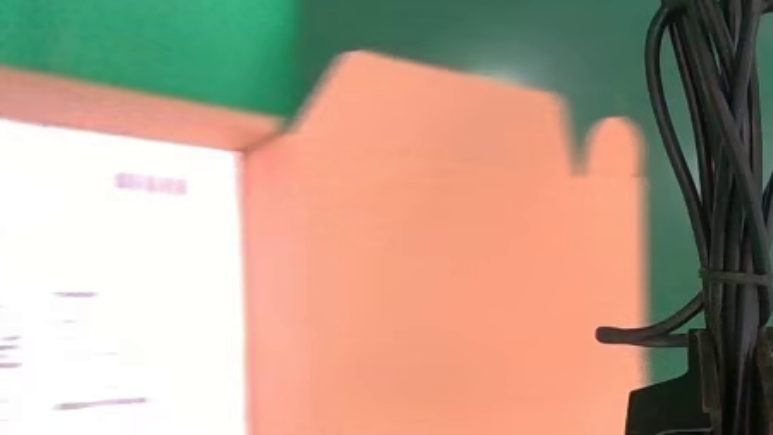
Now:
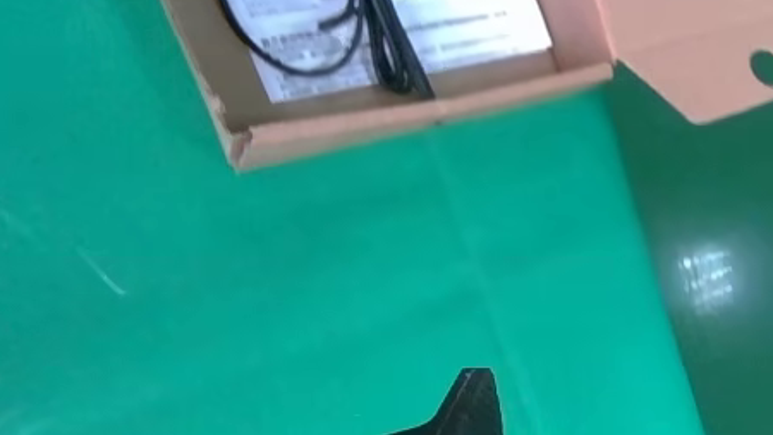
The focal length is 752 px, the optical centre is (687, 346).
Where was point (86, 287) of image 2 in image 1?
out of view
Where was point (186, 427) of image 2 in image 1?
out of view
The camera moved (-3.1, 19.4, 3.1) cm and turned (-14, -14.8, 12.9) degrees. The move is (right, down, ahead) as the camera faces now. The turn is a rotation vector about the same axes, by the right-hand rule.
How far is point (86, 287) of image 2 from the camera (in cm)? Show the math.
Match in image 1: out of view, so can't triangulate
Estimated depth ≈ 29.1 cm
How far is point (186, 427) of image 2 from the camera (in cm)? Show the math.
Match in image 1: out of view, so can't triangulate
Estimated depth ≈ 31.1 cm
